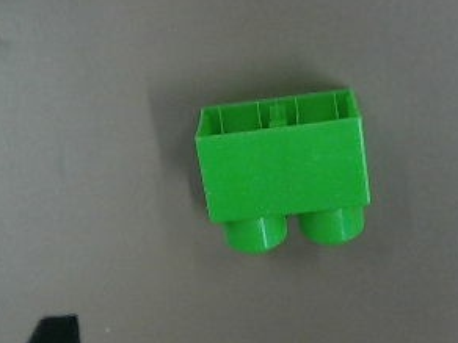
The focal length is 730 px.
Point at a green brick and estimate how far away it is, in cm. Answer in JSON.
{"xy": [281, 177], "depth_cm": 27.6}
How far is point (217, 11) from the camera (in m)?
0.291
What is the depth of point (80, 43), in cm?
29.7
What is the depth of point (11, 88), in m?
0.304
